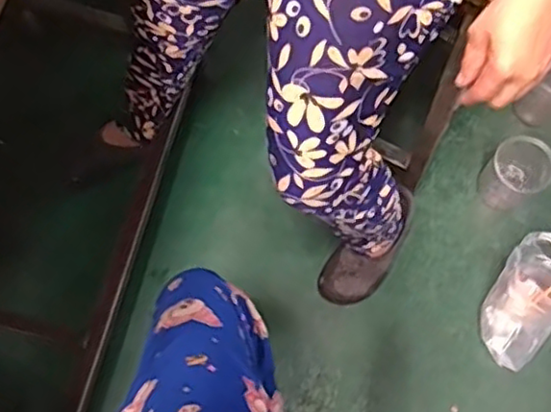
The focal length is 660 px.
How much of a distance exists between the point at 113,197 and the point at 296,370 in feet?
1.553

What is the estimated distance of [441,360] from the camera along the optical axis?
1.188 metres

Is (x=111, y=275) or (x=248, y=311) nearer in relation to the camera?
(x=248, y=311)

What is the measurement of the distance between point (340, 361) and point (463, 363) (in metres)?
0.221

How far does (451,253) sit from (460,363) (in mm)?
207

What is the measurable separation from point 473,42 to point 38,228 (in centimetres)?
91.8

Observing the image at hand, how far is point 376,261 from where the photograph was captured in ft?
3.827

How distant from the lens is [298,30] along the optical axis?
650 millimetres

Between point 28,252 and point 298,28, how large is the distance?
811mm

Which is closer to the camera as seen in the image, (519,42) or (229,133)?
(519,42)

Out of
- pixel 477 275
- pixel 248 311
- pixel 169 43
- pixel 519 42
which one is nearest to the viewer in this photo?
pixel 519 42

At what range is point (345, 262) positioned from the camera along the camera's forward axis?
1169 mm

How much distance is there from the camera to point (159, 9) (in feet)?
2.844

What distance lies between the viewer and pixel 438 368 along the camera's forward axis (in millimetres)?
1185

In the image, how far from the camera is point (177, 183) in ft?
4.309

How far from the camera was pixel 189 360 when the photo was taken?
582mm

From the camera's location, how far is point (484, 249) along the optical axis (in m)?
1.261

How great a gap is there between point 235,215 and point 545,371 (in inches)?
24.89

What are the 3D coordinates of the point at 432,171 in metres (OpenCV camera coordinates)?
(0.314, -0.069, 1.322)

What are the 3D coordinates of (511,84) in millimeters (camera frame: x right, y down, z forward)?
(212, -110, 592)

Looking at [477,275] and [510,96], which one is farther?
[477,275]

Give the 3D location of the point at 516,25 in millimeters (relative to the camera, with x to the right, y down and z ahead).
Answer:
(208, -156, 569)

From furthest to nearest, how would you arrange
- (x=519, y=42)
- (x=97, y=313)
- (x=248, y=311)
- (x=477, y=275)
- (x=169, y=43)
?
(x=477, y=275), (x=97, y=313), (x=169, y=43), (x=248, y=311), (x=519, y=42)
